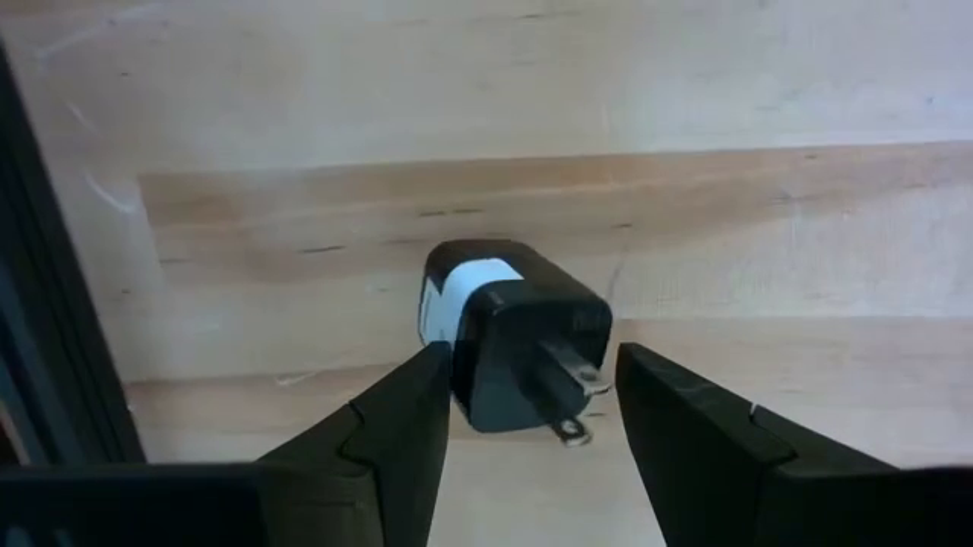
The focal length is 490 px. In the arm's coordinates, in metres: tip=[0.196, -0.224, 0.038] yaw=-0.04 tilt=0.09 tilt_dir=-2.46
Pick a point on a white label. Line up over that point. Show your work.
White label: at (478, 272)
Where the gripper would land: (536, 362)
Error right in the picture: about -0.014 m
Error up in the picture: about 0.016 m
Picture right, in the arm's axes = (cos(yaw), sin(yaw)) = (cos(-0.04), sin(-0.04)) = (0.999, -0.040)
Picture up, in the arm's axes = (-sin(yaw), cos(yaw)) = (0.040, 0.999)
Move = error right * picture right + error up * picture up = -0.014 * (0.999, -0.040) + 0.016 * (0.040, 0.999) = (-0.013, 0.017) m
New position = tip + move = (0.196, -0.224) + (-0.013, 0.017) = (0.183, -0.207) m
Distance to move = sqrt((-0.013)^2 + 0.017^2) = 0.021 m
Already lined up (within 0.02 m)? 0.021 >= 0.02, so no
